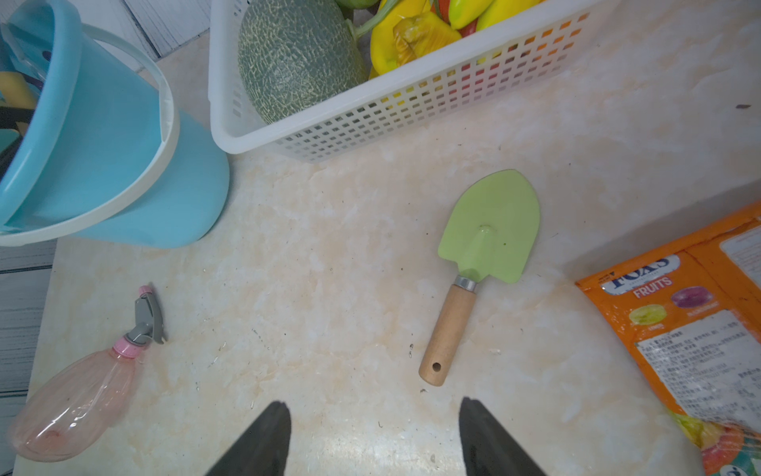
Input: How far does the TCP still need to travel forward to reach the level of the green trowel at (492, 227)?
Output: 15.2 centimeters
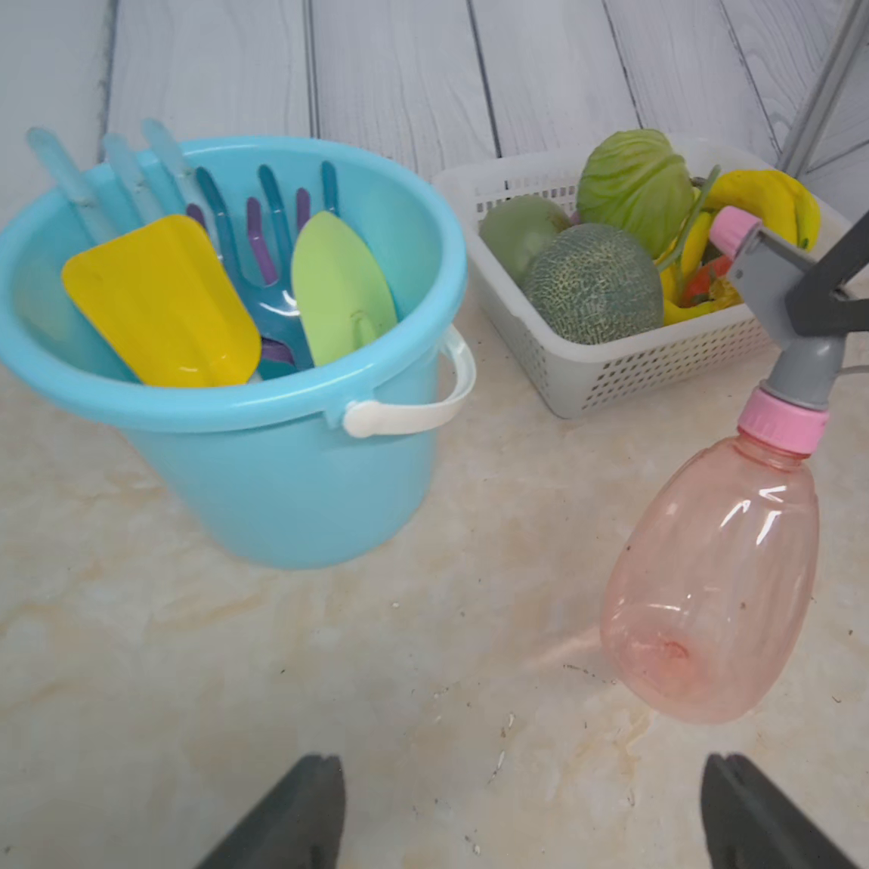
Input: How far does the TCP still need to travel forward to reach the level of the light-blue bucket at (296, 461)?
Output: 15.1 centimeters
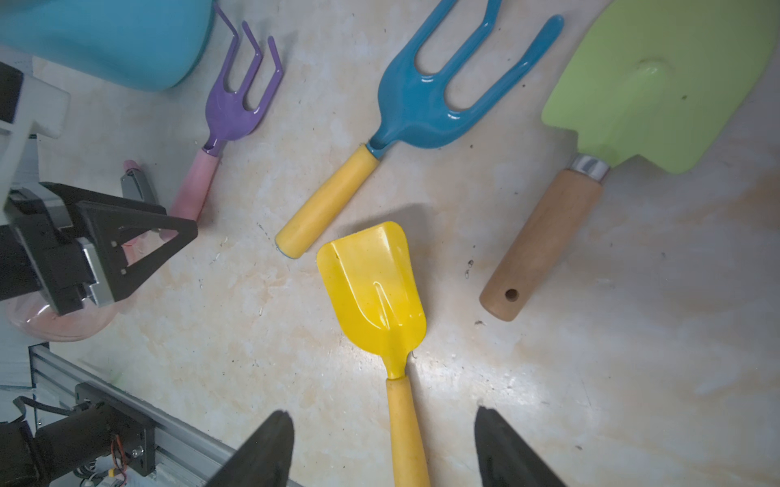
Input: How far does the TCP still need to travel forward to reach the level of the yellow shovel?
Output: 10.7 centimeters
